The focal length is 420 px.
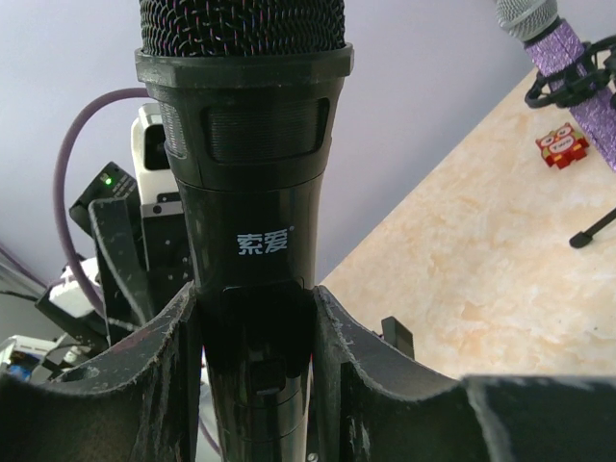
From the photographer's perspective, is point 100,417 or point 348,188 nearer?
point 100,417

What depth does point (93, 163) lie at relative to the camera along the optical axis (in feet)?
2.412

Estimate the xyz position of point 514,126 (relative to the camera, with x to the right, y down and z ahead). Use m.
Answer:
(0.358, -0.182, 0.755)

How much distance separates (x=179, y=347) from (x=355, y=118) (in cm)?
79.2

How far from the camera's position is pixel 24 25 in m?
0.635

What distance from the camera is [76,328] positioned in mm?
556

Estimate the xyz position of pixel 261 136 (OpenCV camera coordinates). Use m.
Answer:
(-0.010, -0.020, 0.088)

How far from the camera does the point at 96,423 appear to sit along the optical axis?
47mm

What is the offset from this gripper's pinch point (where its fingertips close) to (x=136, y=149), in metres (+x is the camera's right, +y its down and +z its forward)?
(-0.100, -0.077, 0.125)

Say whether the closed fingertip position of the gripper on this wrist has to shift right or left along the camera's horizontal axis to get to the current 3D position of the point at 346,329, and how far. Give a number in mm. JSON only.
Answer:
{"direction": "right", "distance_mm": 26}

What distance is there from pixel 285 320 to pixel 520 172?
0.657 meters

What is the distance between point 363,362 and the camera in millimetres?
81

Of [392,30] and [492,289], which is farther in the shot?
[392,30]

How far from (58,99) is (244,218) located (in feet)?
2.473

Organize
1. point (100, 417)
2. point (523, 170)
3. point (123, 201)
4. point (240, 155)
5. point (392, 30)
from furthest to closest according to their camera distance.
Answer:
point (392, 30) → point (523, 170) → point (123, 201) → point (240, 155) → point (100, 417)

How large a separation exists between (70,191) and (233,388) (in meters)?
0.758

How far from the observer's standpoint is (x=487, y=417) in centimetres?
3.6

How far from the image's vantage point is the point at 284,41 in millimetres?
82

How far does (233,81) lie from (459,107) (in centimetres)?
88.9

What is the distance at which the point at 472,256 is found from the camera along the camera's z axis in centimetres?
63.2

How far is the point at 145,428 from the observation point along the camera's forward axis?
61mm

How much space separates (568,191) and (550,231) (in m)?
0.068

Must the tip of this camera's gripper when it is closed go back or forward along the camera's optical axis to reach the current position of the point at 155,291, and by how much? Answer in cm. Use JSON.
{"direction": "forward", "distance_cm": 11.9}

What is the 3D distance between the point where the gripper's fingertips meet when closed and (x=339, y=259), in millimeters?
786

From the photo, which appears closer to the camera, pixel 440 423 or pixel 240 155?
pixel 440 423

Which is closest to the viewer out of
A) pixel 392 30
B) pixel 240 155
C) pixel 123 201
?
pixel 240 155

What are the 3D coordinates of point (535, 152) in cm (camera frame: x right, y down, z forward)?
(35.3, -12.2, 67.8)
